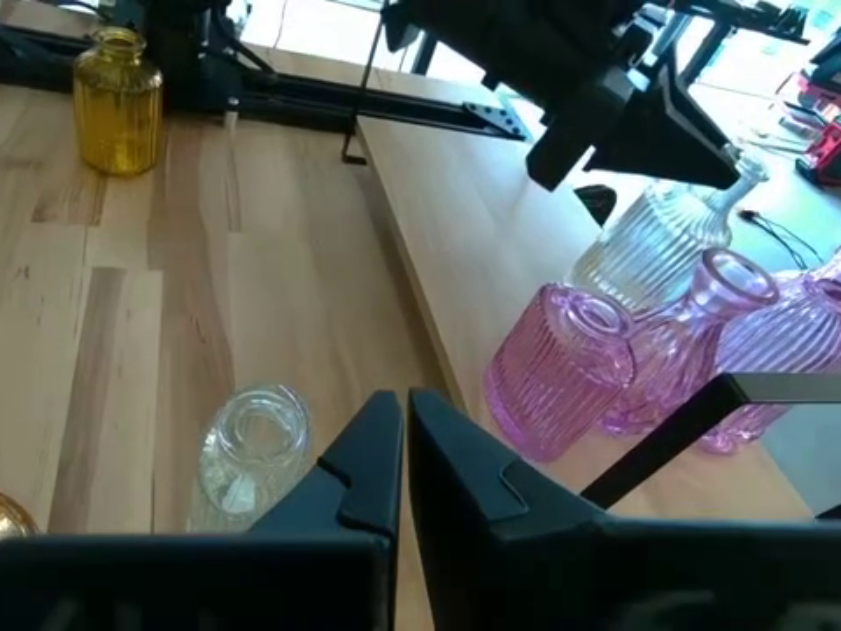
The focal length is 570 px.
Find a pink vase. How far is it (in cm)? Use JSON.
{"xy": [558, 375], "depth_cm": 26.8}
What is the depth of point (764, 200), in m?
3.050
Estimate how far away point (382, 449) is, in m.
0.077
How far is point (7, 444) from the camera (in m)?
0.276
